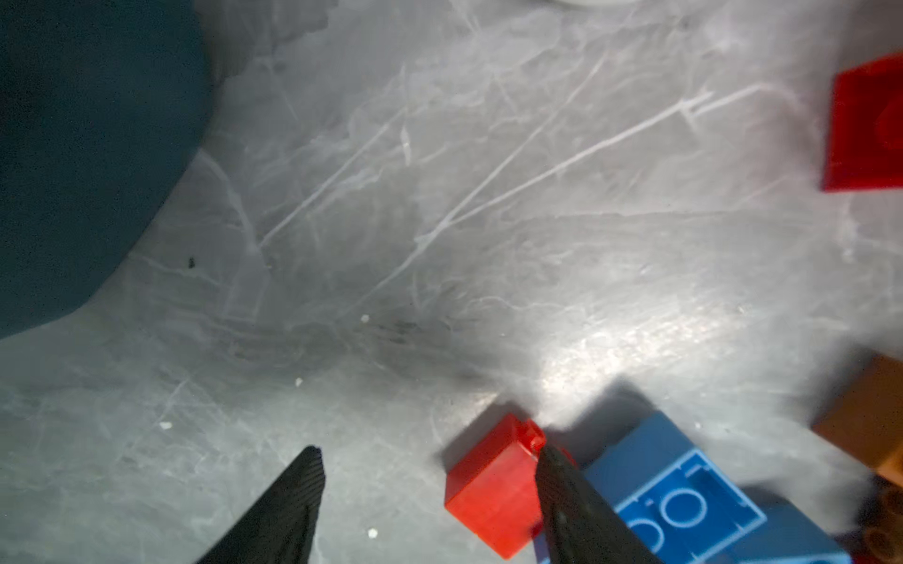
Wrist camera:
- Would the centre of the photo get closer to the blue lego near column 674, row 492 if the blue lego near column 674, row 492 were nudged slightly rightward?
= no
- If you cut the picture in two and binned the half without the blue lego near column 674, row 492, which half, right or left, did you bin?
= left
